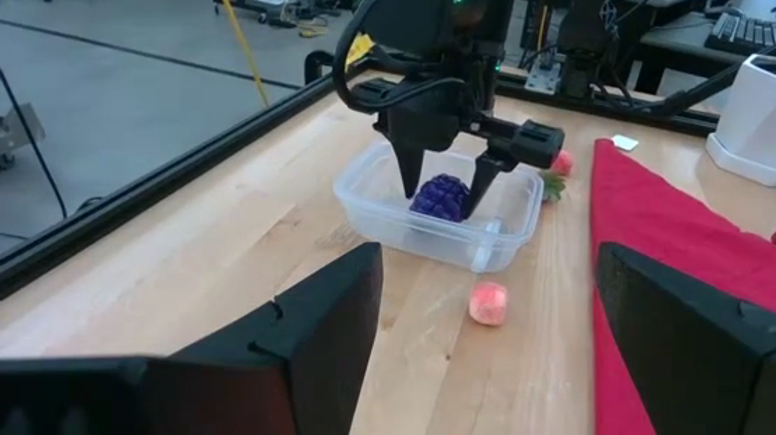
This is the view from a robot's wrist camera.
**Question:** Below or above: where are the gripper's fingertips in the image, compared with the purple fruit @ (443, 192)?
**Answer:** In the image, the gripper's fingertips are below the purple fruit @ (443, 192).

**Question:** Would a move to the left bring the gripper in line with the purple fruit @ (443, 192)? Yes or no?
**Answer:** yes

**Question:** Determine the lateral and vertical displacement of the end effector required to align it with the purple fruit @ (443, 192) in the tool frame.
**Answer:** Move the gripper 2 centimetres to the left and 9 centimetres down.

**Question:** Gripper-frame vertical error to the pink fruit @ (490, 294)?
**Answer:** The up/down move of the end effector in its own frame that lines it up with the pink fruit @ (490, 294) is 13 centimetres down.

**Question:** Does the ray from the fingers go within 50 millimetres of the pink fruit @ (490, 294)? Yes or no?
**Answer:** no

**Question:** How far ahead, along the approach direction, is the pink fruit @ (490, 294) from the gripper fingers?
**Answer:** About 18 centimetres, forward only.

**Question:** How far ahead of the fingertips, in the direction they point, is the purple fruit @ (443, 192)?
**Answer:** I'd say 28 centimetres.

